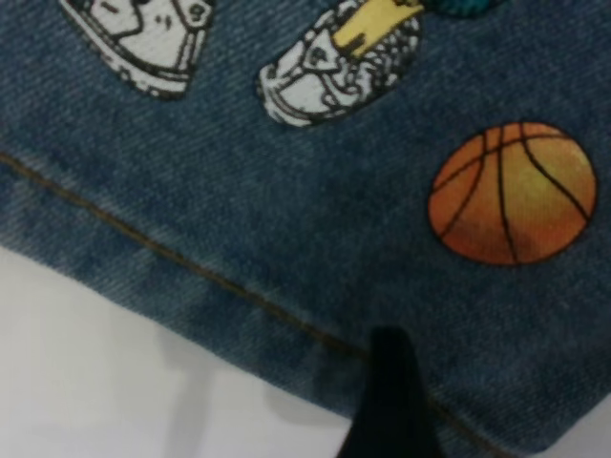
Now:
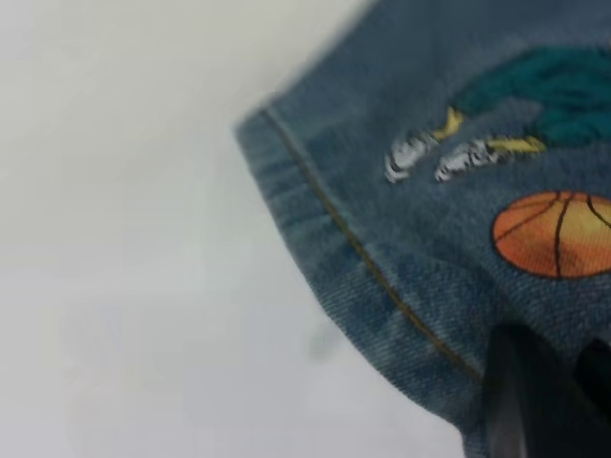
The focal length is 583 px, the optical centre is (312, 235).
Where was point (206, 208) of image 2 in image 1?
out of view
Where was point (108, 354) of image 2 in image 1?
out of view
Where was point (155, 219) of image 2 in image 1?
out of view
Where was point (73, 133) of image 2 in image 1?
out of view
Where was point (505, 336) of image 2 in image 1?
on the gripper
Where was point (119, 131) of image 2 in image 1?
out of view
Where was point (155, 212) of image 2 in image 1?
out of view
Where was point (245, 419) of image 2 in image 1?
out of view
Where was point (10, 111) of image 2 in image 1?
out of view
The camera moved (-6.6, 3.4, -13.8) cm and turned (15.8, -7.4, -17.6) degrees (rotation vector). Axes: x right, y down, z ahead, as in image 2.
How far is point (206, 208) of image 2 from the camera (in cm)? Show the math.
In image 1: out of view, so can't triangulate
Depth by eye ≈ 29.4 cm
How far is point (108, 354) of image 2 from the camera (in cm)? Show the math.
In image 1: out of view, so can't triangulate
Depth by eye ≈ 32.6 cm
